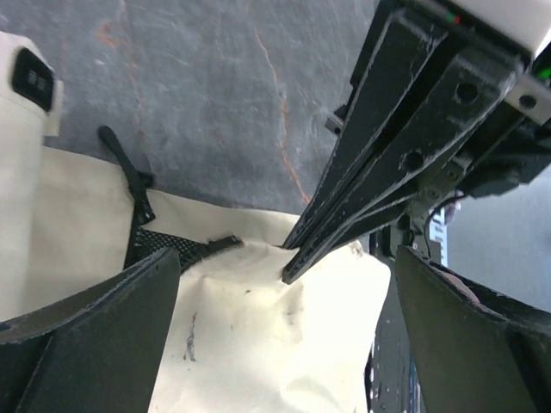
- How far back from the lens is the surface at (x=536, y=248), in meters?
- 0.595 m, roughly.
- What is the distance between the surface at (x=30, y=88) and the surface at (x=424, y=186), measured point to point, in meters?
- roughly 0.187 m
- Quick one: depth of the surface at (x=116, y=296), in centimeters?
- Its depth is about 9.5 cm.
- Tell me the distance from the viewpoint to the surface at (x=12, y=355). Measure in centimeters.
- Approximately 6.0 cm.
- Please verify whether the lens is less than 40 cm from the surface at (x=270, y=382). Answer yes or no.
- Yes.
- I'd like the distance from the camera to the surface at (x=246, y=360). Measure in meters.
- 0.188 m from the camera.
